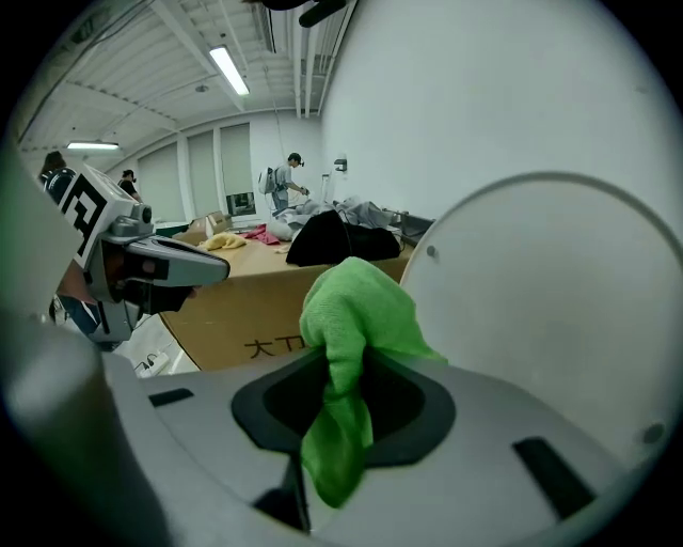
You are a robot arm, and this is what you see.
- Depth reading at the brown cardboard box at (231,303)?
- 30.0 centimeters
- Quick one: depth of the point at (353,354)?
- 9.5 centimeters
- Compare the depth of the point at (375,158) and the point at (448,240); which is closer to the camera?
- The point at (448,240)
